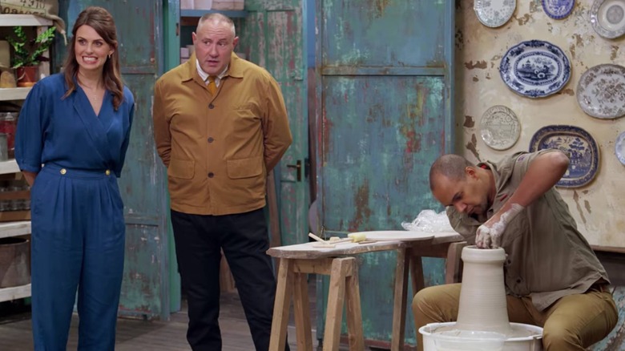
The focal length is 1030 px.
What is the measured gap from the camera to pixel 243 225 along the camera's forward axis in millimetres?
4691

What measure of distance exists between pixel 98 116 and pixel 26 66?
2.15m

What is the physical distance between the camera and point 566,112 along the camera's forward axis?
16.5 feet

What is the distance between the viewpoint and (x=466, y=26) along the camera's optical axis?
5.33m

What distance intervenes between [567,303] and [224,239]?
163 centimetres

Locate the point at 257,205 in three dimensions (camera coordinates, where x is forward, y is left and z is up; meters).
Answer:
(4.75, 0.25, -0.14)

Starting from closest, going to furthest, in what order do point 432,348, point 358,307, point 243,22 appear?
1. point 432,348
2. point 358,307
3. point 243,22

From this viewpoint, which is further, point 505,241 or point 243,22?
point 243,22

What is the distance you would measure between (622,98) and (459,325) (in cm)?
167

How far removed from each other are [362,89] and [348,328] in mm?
1581

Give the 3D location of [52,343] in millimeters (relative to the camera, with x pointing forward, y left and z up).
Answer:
(4414, 1115, -720)

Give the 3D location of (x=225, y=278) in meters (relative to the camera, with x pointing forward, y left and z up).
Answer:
(7.46, 0.63, -0.75)

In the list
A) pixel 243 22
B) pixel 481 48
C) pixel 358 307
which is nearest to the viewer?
pixel 358 307

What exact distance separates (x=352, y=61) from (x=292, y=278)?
1.66m

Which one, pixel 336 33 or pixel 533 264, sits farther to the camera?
pixel 336 33

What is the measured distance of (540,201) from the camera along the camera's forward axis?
13.1 ft

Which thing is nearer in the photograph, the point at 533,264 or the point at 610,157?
the point at 533,264

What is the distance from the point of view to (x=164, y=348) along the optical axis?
5.83 metres

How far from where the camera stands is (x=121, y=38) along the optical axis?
21.1 ft

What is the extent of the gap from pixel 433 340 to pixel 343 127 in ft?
6.91

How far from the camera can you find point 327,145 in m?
5.62

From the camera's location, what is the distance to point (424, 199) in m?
5.38

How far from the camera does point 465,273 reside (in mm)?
3879
